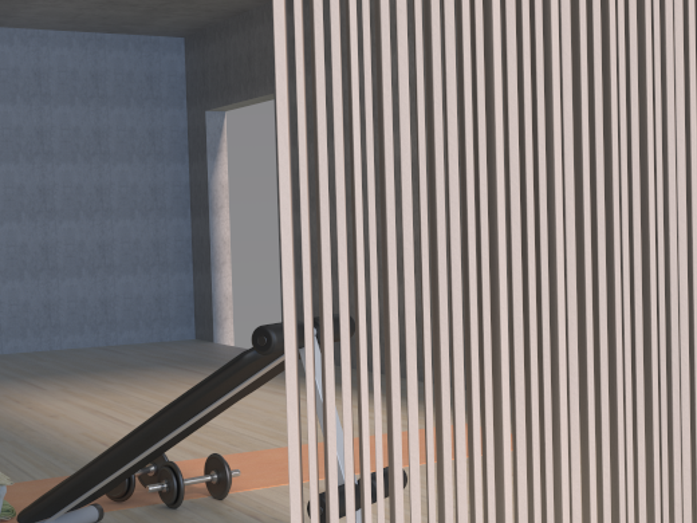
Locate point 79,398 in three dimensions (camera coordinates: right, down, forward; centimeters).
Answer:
(-164, 84, 731)

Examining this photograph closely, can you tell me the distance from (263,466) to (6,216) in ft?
19.4

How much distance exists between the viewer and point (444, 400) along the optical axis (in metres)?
1.89

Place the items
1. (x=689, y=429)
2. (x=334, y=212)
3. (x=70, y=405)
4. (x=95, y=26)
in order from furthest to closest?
1. (x=95, y=26)
2. (x=334, y=212)
3. (x=70, y=405)
4. (x=689, y=429)

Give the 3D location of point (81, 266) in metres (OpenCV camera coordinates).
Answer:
(-2.35, 0.04, 10.54)

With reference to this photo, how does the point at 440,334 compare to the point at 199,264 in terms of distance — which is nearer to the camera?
the point at 440,334

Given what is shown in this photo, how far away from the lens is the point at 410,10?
750 cm

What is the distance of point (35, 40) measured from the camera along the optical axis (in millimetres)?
10328

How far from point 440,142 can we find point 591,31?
0.38 m

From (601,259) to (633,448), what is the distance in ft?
1.18

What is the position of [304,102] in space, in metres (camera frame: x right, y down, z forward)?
(-0.06, -0.24, 1.77)

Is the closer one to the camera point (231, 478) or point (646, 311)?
point (646, 311)

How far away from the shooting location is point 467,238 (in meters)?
1.92

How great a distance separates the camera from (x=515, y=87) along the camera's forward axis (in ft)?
6.37

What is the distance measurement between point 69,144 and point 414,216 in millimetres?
4152

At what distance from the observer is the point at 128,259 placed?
35.2ft

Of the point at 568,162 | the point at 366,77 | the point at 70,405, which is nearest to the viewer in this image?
the point at 366,77

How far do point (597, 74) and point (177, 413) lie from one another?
6.11ft

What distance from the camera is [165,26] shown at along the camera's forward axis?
1032 centimetres

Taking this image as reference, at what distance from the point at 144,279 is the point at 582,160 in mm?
9082

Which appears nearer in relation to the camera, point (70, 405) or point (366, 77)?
point (366, 77)

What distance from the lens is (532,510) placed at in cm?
199

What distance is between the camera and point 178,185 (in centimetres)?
1096
